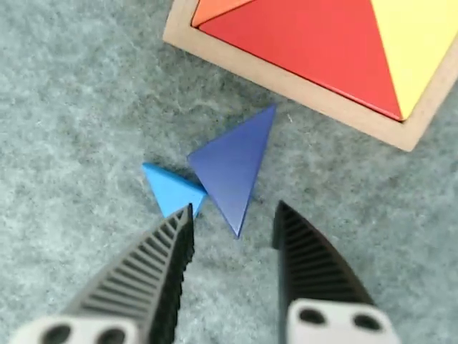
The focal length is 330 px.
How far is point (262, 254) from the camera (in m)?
0.163
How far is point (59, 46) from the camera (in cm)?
14.9
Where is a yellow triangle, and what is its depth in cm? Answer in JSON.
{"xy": [418, 29], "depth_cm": 12.7}
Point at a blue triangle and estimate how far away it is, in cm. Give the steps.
Pixel: (226, 165)
Edge pixels: (193, 152), (257, 171)
Size in pixels = sqrt((257 - 193)^2 + (171 - 152)^2) = 67 px
True size: about 2.9 cm
Depth = focal length * true size / size in pixels = 330 * 2.9 / 67 = 14.3 cm
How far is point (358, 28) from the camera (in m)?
0.128
